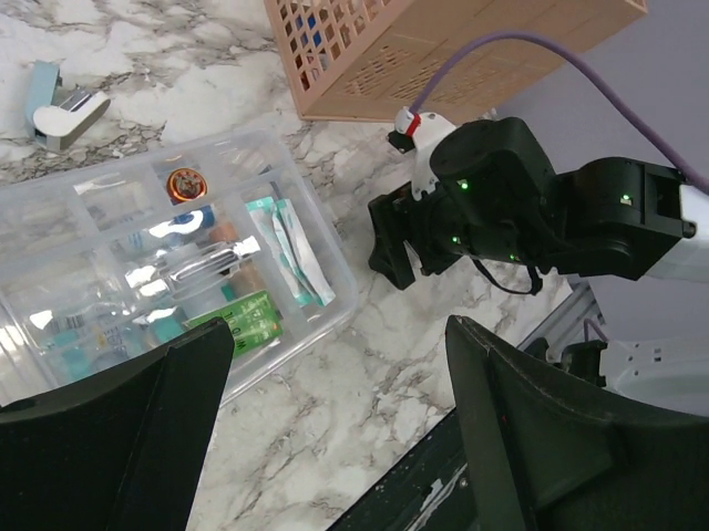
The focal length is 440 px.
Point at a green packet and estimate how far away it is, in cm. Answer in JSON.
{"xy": [252, 320], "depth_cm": 28.5}
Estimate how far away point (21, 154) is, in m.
0.335
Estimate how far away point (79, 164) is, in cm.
35.7
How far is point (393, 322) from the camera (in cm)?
52.5
